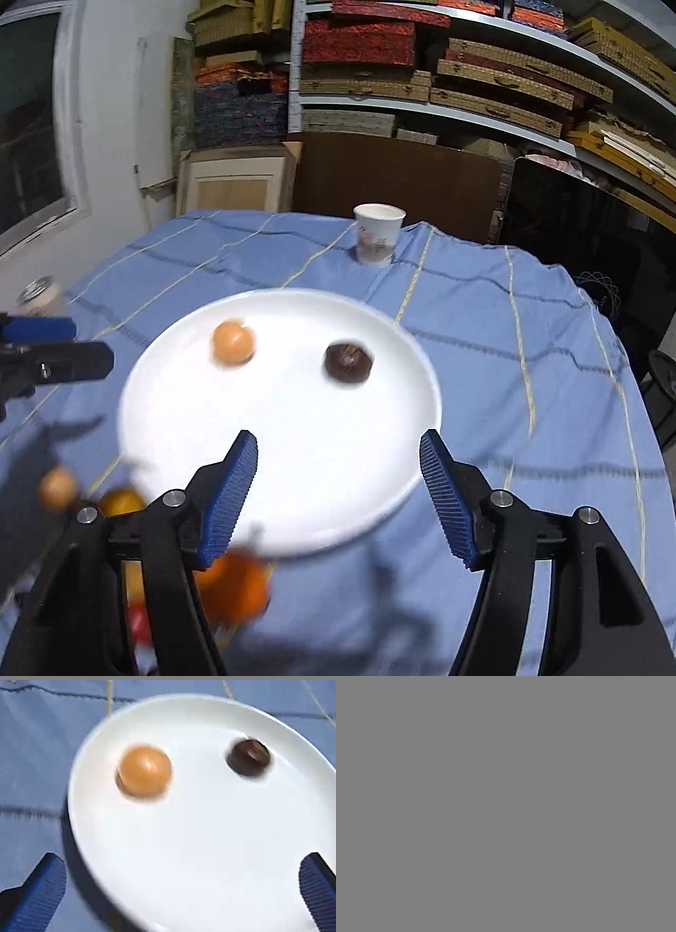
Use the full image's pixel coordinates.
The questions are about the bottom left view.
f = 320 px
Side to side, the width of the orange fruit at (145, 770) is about 4 centimeters.
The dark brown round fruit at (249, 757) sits 30 centimeters from the camera.
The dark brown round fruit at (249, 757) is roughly 4 centimeters across.
